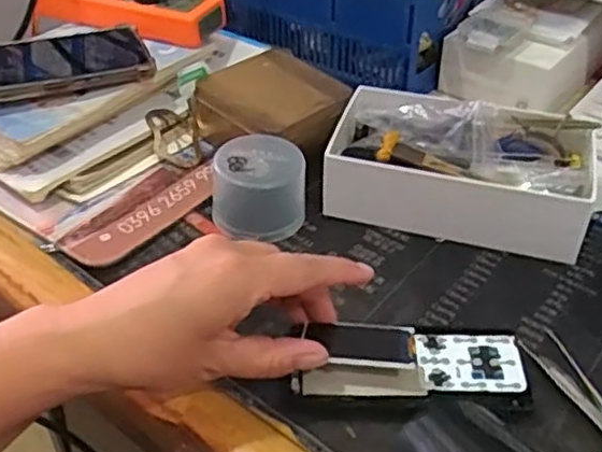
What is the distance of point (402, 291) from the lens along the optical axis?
454mm

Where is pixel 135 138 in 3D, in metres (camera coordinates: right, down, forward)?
(-0.127, -0.067, 0.547)

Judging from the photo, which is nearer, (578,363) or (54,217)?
(578,363)

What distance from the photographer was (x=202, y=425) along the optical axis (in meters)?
0.39

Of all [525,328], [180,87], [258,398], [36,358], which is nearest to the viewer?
[36,358]

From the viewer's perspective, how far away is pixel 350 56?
2.080ft

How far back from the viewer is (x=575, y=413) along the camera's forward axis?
1.248 feet

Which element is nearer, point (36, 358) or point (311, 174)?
point (36, 358)

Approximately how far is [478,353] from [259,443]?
12.7 centimetres

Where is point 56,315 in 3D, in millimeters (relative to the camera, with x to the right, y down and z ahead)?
(-119, 44, 347)

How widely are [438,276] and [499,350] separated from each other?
7.6 centimetres

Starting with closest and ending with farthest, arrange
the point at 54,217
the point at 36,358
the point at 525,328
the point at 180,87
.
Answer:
the point at 36,358 < the point at 525,328 < the point at 54,217 < the point at 180,87

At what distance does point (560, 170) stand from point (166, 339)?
0.923ft

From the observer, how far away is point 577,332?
42.9 cm

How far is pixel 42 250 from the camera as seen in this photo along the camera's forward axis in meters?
0.48

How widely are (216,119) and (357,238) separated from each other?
0.16m

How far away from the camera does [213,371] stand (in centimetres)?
35.3

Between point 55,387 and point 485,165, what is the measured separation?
0.30m

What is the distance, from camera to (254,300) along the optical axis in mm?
343

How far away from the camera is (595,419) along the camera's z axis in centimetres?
38.0

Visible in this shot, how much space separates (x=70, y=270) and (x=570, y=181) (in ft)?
1.07

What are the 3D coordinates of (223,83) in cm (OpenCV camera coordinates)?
(-6.1, -11.1, 55.6)
